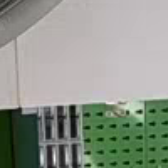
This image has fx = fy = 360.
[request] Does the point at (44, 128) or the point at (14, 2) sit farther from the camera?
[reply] point at (44, 128)
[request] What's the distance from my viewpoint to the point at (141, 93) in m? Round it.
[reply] 0.5
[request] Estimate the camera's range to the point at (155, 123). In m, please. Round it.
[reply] 1.5
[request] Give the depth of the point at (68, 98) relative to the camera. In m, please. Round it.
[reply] 0.5
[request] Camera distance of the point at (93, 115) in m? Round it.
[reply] 1.4
